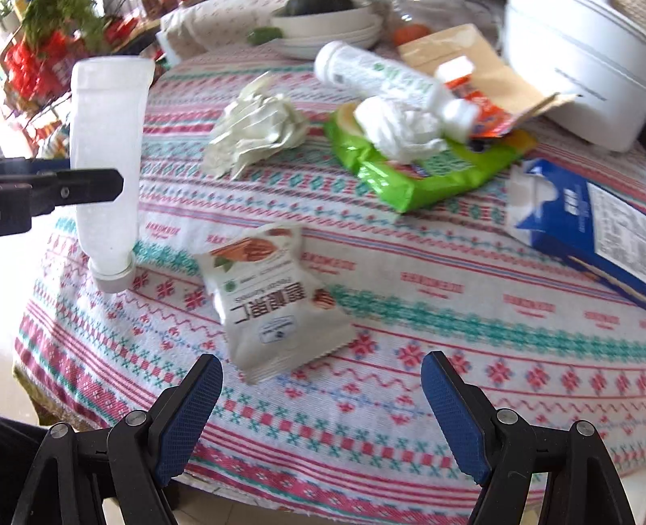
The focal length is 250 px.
Can you tell how far point [352, 187] is from the camera?
22.0 centimeters.
Can you tell how far point [479, 343] is from the camera?
14.9 centimeters.
Can you tell how far point [285, 165] is from the camera?
24.2 centimeters.
